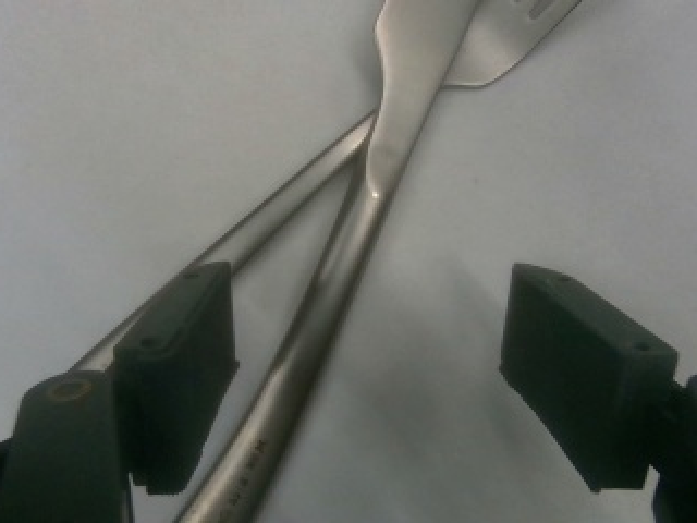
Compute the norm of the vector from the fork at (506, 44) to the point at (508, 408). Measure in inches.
3.6 in
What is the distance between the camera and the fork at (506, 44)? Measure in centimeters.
11.8 cm
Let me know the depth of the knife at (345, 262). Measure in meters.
0.118 m
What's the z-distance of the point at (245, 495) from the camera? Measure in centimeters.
11.6 cm
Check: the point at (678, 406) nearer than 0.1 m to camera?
yes
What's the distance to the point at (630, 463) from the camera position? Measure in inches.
2.8 in
